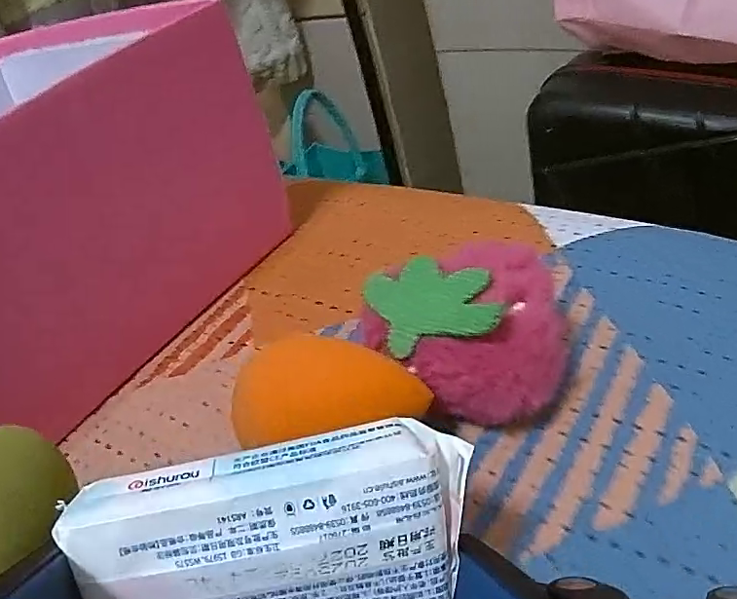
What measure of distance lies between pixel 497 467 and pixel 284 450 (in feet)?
0.264

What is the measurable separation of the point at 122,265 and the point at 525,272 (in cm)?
13.9

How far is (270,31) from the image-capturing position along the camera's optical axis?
119.8 cm

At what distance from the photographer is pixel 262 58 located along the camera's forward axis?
1212mm

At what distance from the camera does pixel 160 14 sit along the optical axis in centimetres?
28.5

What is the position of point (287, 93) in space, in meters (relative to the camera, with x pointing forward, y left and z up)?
(1.260, 0.136, 0.369)

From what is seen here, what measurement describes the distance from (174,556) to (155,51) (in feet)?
0.608

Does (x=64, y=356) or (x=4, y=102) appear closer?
(x=64, y=356)

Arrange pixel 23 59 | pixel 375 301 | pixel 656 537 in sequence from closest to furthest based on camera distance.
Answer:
pixel 656 537, pixel 375 301, pixel 23 59

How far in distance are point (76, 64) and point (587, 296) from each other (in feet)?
0.874

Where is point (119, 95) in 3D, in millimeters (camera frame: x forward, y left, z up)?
(233, 83, 72)

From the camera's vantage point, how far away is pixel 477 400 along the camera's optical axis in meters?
0.193

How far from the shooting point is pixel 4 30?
0.896 m

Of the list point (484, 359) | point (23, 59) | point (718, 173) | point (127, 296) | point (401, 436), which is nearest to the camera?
point (401, 436)

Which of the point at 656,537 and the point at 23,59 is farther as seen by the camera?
the point at 23,59

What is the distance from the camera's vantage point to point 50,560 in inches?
4.59

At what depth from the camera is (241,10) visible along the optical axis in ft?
3.815

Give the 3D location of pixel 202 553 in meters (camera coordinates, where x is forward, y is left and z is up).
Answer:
(0.124, 0.030, -0.046)

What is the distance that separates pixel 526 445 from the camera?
0.200 metres

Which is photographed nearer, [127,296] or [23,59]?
[127,296]

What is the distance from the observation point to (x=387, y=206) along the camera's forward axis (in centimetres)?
32.8

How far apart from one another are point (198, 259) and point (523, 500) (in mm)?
160

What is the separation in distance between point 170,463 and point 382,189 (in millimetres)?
176
